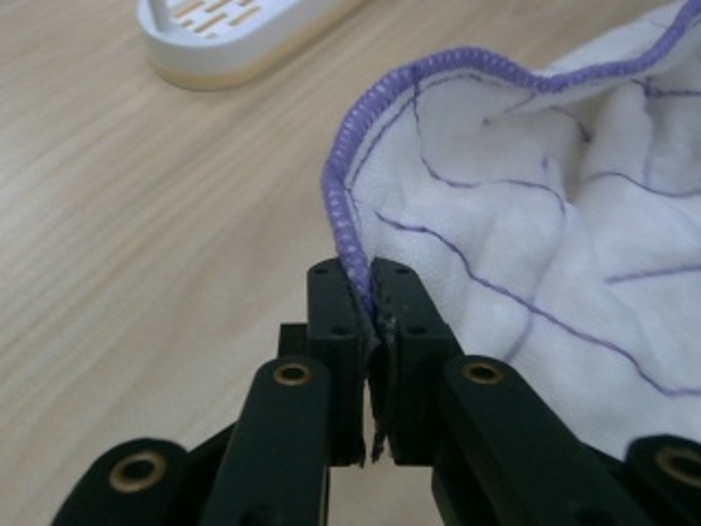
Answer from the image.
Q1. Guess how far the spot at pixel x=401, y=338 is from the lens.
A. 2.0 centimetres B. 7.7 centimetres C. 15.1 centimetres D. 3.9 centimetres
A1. B

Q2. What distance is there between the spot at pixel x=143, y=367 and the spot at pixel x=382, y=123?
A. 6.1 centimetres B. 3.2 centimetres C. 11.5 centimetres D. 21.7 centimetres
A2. C

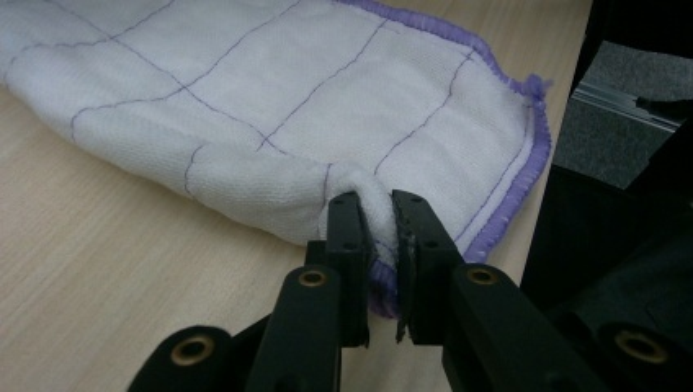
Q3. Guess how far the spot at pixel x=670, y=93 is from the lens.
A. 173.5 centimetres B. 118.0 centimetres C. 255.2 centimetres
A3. B

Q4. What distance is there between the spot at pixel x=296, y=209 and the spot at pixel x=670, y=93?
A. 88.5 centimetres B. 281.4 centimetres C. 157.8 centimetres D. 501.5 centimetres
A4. C

